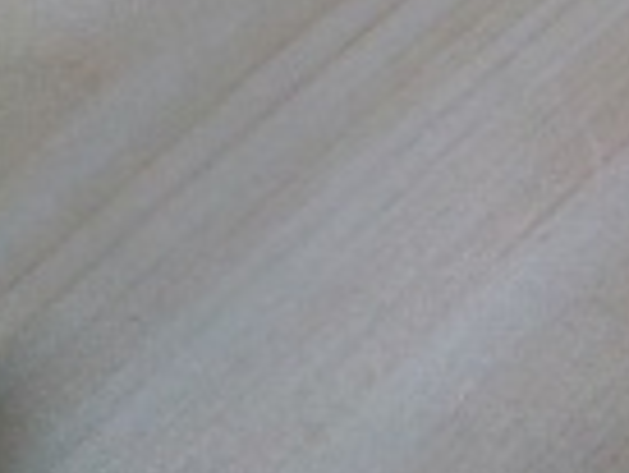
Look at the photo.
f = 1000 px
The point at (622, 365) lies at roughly 10 centimeters from the camera.
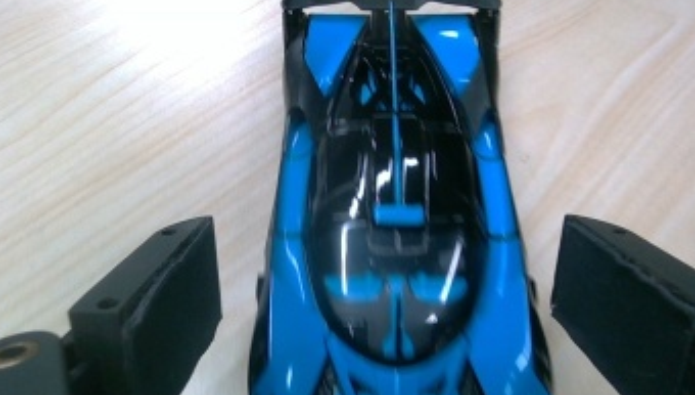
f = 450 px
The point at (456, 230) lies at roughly 10 centimeters from the camera.
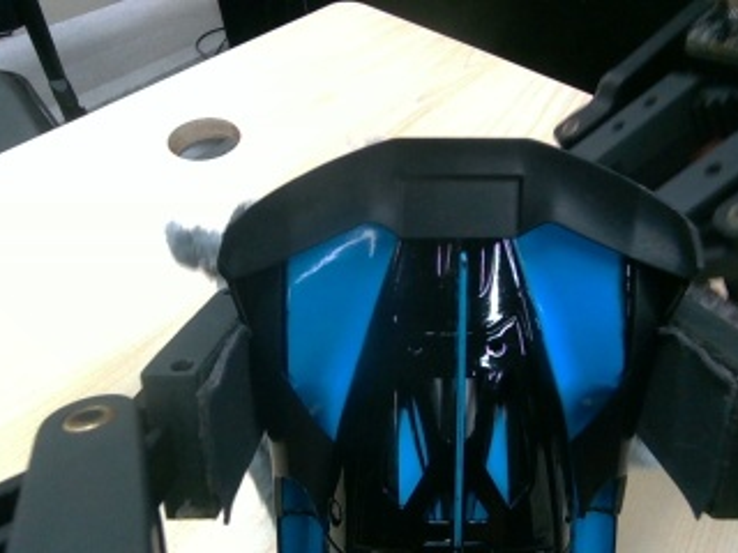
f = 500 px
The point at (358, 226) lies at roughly 7 centimeters from the camera.
